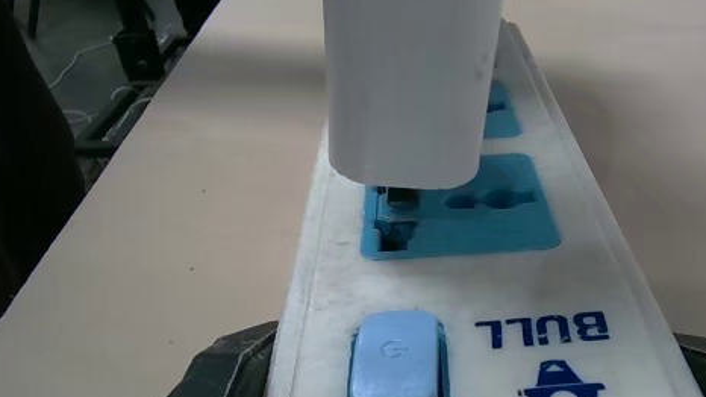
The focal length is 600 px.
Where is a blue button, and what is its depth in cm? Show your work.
Pixel: (397, 385)
Edges: (351, 372), (439, 370)
Size in pixels = √((439 - 351)² + (372 - 370)²) = 88 px
Actual size ≈ 1.0 cm
Distance = focal length × actual size / size in pixels = 600 × 1.0 / 88 = 6.8 cm
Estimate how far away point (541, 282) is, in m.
0.083
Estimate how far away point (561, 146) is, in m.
0.120
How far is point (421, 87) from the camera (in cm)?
7.4
